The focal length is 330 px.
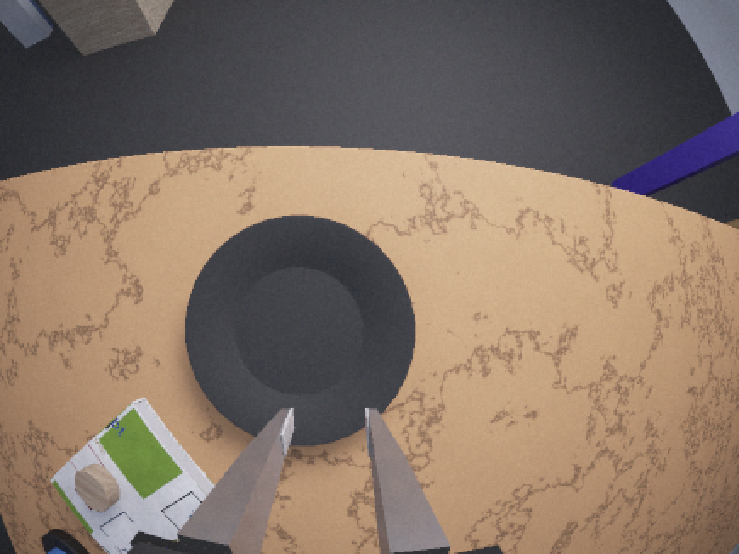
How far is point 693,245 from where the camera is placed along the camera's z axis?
345 millimetres

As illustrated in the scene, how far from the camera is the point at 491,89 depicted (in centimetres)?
130.5

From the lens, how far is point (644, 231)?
12.95 inches

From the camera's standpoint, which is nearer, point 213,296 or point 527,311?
point 213,296

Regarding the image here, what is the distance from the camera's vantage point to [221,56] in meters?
1.18

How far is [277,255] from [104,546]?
15.03 inches

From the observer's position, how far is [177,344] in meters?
0.25

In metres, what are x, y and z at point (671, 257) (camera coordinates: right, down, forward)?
(0.430, -0.027, 0.333)

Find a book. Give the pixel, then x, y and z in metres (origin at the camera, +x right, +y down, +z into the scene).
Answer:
(141, 480), at (-0.203, 0.186, 0.210)

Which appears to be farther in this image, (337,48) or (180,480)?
(337,48)

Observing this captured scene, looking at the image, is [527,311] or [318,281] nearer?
[318,281]

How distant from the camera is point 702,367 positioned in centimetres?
32.3

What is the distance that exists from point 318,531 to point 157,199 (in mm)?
351

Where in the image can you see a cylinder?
[97, 486]

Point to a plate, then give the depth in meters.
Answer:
(299, 328), 0.264 meters

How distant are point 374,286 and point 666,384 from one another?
43.1 cm

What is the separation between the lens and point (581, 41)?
1.49 metres

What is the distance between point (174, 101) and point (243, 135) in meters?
0.42

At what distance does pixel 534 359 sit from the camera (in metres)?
0.29

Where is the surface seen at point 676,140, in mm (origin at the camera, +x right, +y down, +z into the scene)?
(2221, -962, 1505)
